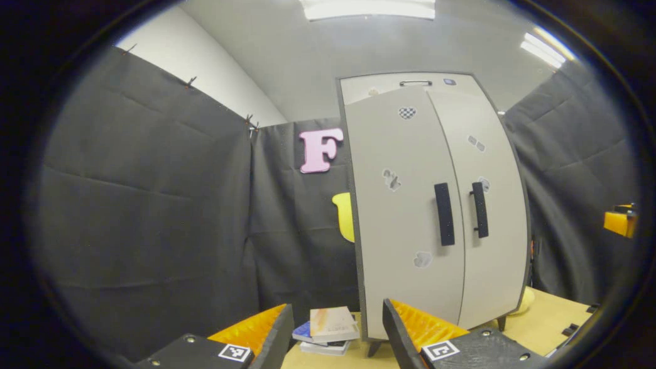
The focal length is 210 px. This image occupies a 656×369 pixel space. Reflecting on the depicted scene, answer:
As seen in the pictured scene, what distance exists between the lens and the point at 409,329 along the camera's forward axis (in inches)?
3.17

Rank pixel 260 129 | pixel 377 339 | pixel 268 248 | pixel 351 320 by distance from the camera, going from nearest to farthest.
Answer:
pixel 377 339 → pixel 351 320 → pixel 268 248 → pixel 260 129

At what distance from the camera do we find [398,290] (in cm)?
40.0

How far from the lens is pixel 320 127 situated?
4.397ft

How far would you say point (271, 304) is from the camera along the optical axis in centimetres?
95.9

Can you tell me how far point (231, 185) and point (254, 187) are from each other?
7.07 inches

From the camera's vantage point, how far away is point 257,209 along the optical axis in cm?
116.0

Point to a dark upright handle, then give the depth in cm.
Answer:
(445, 214), 39.4 cm

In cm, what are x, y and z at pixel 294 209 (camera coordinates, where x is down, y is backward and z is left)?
(16.5, -115.5, 19.8)

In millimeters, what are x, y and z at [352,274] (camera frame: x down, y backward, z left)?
(562, -1003, -138)

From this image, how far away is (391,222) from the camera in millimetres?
459

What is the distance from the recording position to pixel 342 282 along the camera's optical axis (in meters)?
0.992

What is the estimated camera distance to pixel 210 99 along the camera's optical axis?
98.6 centimetres

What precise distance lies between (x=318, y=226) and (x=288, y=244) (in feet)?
0.700

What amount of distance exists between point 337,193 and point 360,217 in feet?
2.200

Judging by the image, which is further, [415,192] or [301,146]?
[301,146]

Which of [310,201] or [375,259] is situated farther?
[310,201]

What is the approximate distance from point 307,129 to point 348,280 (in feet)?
3.708
